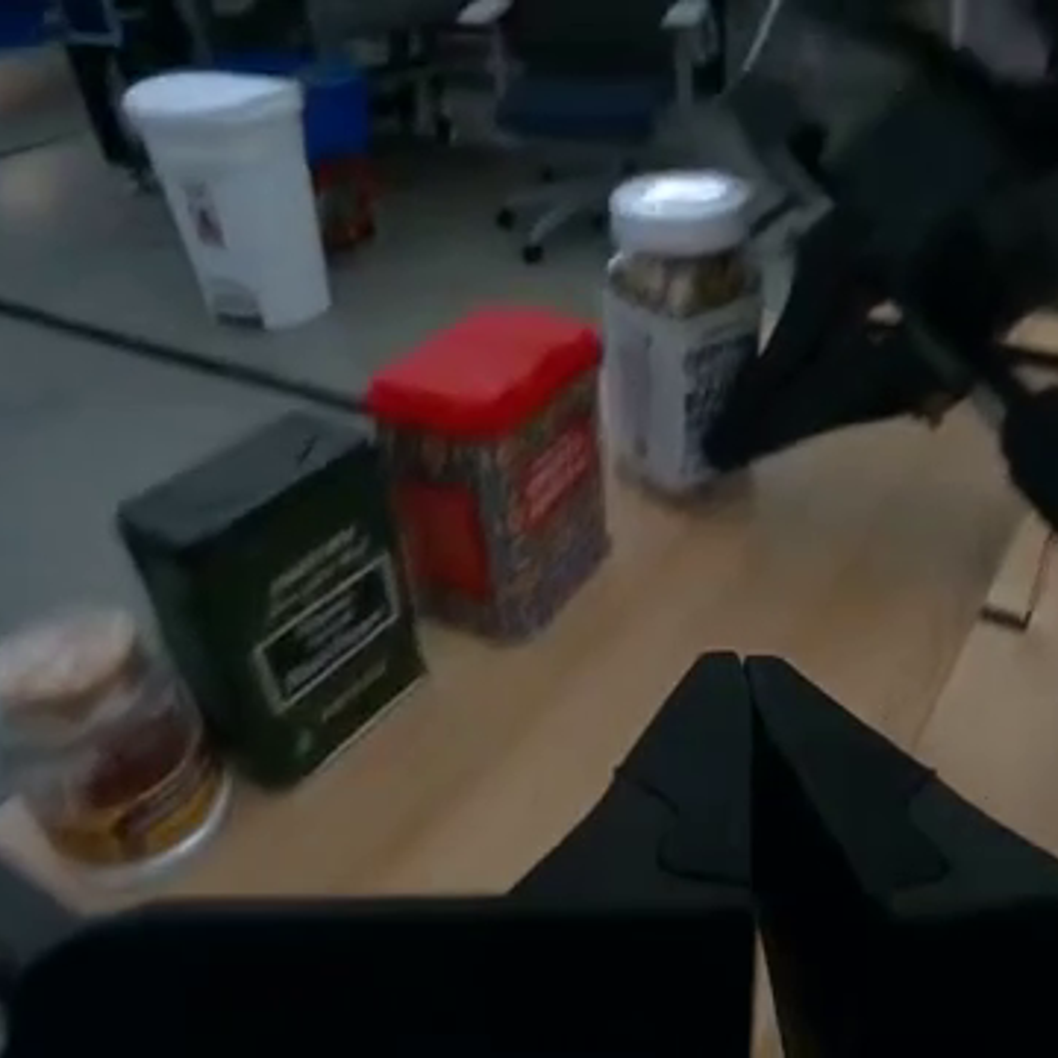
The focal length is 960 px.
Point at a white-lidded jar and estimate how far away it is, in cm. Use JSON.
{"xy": [686, 277], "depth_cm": 30.2}
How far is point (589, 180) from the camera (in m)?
3.44
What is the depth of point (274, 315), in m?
2.71
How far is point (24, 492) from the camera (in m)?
2.05
